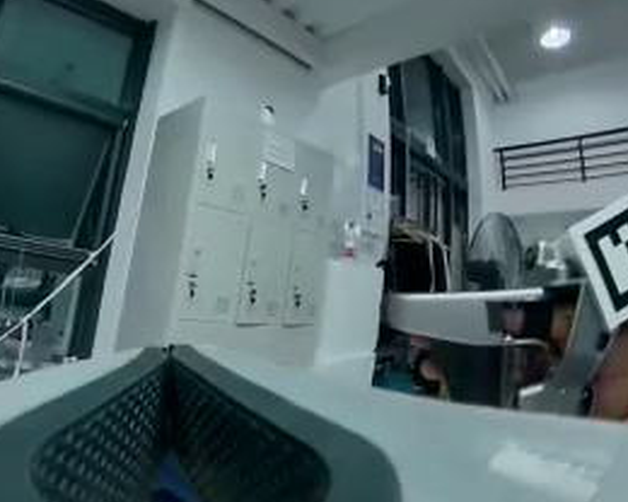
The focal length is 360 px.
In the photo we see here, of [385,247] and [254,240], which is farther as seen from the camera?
[385,247]

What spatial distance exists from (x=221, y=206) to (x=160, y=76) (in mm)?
875

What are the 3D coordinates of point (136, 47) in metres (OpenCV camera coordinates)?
(-1.026, -1.253, 1.813)

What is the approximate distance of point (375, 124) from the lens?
3324 mm

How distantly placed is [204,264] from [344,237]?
102.5cm

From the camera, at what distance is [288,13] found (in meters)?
2.214

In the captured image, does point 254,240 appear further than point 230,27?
No

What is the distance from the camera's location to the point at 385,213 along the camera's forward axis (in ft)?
11.235

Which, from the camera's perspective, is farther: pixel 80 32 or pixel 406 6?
pixel 406 6

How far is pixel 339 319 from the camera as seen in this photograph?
2031 mm

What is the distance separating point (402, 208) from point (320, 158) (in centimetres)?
270.8

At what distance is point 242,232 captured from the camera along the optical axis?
4.953 ft

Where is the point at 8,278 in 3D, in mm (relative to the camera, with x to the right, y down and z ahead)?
(-1475, 219, 1414)

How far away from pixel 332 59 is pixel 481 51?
475.3cm

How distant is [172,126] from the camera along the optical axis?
146.4cm

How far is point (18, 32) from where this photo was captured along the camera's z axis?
4.135 ft

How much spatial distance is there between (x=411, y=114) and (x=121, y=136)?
4074 mm

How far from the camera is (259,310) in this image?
5.284 feet

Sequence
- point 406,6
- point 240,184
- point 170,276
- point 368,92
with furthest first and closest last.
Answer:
point 368,92 → point 406,6 → point 240,184 → point 170,276

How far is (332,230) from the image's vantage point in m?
2.091

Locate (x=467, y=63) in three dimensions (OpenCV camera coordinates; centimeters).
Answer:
(291.1, -310.8, 619.3)

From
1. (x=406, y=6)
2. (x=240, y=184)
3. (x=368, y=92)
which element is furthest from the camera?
(x=368, y=92)

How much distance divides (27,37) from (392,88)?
156.58 inches
